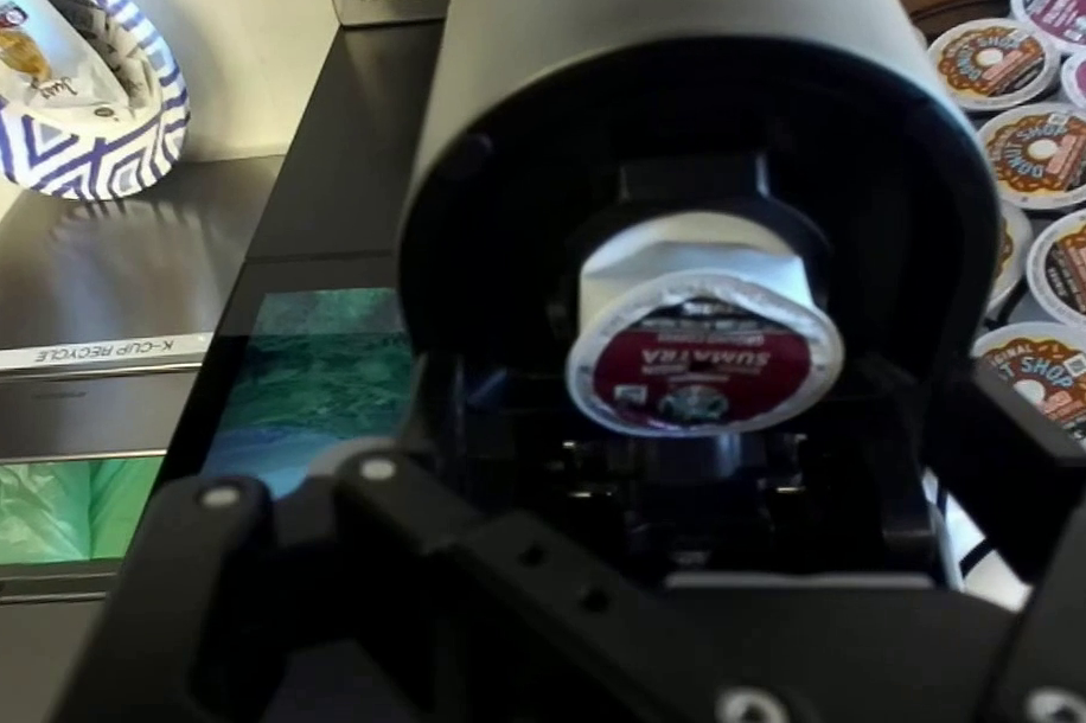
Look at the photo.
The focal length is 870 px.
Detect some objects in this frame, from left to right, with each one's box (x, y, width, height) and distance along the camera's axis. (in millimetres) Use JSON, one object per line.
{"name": "green plastic bag", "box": [89, 458, 73, 101], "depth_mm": 489}
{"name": "maroon coffee pod", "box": [566, 212, 277, 227], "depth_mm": 158}

